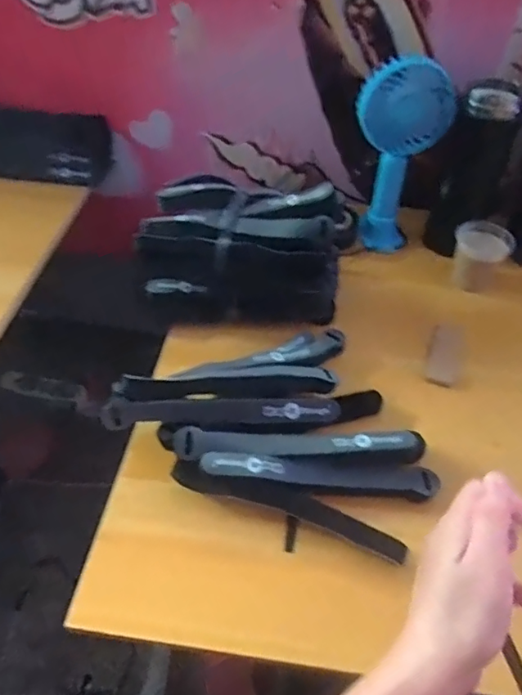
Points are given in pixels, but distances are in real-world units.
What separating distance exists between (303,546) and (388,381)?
198 mm

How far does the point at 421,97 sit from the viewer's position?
0.64 meters

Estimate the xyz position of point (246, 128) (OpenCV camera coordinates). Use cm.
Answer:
(-2.2, -33.6, 81.3)

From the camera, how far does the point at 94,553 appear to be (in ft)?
1.39

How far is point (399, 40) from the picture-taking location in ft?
2.38

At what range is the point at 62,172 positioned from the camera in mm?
777

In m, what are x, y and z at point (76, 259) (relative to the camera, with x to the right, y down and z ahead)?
(-0.432, -0.206, 1.238)

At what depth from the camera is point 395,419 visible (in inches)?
20.21

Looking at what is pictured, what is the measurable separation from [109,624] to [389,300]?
455 mm

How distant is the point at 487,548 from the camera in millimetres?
276

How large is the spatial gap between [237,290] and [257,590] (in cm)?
29.6

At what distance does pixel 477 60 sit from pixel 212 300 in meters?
0.48

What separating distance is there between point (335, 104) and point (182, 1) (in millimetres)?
253

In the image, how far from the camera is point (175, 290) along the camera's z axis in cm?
60.1

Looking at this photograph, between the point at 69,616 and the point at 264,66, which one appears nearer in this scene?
the point at 69,616

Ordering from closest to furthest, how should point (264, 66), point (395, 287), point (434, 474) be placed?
point (434, 474)
point (395, 287)
point (264, 66)

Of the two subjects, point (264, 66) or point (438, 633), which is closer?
point (438, 633)

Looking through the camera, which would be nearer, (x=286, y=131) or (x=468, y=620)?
(x=468, y=620)

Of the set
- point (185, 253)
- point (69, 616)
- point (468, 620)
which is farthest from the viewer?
point (185, 253)

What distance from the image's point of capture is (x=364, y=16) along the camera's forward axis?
698 mm

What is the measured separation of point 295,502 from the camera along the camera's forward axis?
451mm

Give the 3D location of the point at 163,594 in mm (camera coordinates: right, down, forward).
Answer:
(-76, 192, 410)

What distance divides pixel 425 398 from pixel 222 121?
1.773 ft
